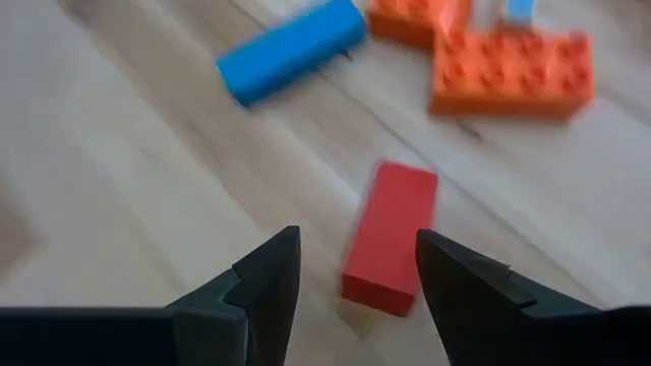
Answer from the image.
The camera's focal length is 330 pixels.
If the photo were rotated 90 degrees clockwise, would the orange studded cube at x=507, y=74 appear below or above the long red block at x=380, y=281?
below
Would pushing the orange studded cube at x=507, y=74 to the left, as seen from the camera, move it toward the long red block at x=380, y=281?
yes
